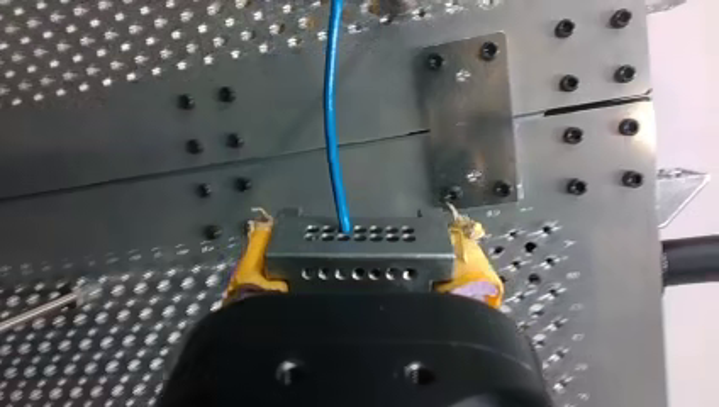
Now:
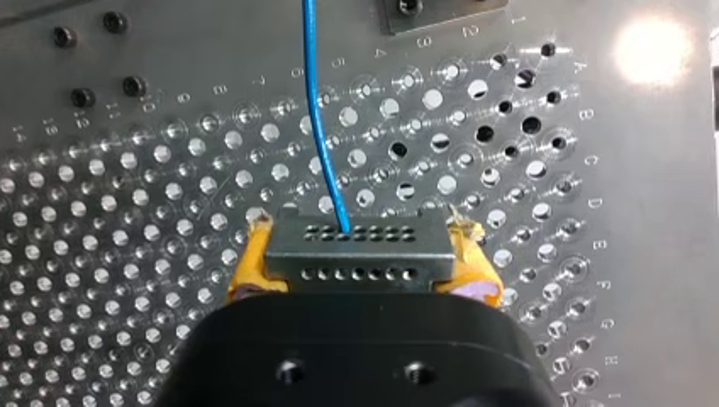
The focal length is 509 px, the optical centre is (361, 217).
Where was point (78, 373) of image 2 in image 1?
out of view
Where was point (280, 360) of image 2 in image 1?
on the gripper
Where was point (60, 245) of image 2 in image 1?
[175, 335]
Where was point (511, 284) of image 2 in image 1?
hidden
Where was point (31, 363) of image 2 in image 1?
out of view
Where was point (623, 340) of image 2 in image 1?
out of view
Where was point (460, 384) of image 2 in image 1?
on the gripper
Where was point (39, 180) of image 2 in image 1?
[167, 286]
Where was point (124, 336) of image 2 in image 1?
out of view
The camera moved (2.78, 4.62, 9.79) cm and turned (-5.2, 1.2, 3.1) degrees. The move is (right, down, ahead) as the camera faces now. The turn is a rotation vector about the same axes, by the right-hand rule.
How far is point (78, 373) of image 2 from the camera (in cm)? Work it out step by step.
Match in image 1: out of view, so can't triangulate
Estimated depth ~ 31.4 cm
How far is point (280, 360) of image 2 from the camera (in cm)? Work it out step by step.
Match in image 1: it moves with the camera, so can't triangulate
Estimated depth ~ 7.5 cm
